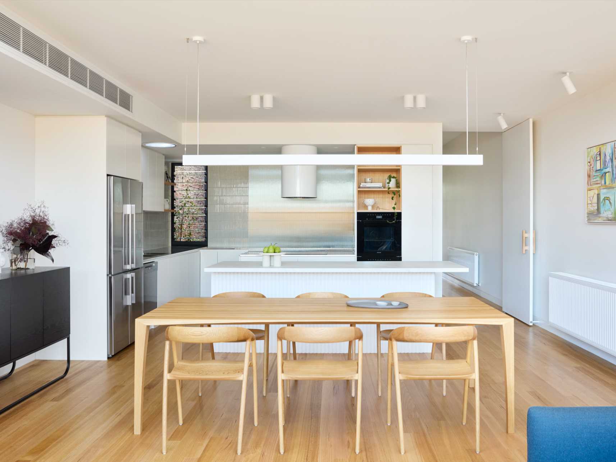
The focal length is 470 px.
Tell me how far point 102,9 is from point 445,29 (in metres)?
2.18

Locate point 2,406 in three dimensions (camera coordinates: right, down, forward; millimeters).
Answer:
(-2190, 1256, 3421)

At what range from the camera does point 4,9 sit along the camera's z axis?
2.82m

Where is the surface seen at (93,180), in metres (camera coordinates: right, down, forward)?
(-2.04, -0.48, 4.52)

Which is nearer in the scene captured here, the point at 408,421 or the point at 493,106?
the point at 408,421

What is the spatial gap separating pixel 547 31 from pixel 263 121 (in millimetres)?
3754

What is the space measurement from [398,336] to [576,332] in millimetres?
2894

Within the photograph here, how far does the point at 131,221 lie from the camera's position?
16.1 ft

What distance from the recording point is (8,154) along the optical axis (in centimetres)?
415

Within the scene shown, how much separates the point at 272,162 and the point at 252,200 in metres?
3.75

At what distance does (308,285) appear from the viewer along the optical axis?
4787 mm

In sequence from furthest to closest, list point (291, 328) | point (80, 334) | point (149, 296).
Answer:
point (149, 296) > point (80, 334) > point (291, 328)

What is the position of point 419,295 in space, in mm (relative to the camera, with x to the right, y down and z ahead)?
(956, 556, 3980)

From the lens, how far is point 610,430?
1.64 metres

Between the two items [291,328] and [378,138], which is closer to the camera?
[291,328]

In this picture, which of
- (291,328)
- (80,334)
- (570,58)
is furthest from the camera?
(80,334)

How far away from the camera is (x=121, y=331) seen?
476 cm

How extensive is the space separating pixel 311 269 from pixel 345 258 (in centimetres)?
179

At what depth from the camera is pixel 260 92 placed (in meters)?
4.69

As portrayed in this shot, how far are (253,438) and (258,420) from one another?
285 mm

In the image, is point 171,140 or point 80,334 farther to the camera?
point 171,140

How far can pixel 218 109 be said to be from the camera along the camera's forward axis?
5425mm

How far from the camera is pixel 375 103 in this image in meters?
5.13
